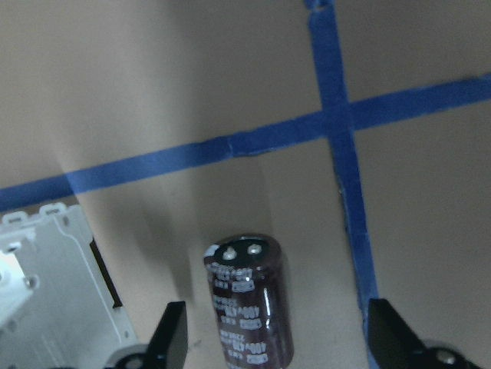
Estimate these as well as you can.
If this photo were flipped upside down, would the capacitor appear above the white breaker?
No.
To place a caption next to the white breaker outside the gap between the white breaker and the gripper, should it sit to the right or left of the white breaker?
Left.
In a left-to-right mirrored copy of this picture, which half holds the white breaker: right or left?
Right.
